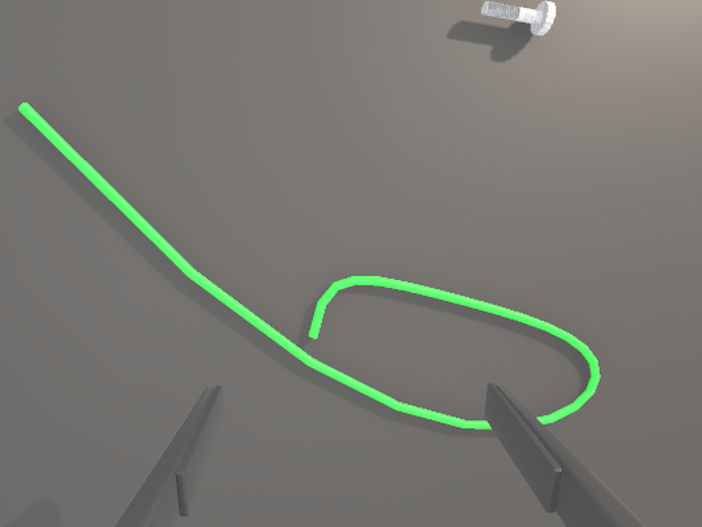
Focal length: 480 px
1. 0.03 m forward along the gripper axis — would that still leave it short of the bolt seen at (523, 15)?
yes
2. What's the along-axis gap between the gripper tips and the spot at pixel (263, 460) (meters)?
0.027 m
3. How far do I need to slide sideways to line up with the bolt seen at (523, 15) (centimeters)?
5.6 cm to the right
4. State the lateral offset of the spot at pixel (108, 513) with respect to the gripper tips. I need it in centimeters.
8.5 cm to the left
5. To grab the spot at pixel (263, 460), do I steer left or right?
left
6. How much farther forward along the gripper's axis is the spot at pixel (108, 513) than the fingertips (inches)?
0.7 in
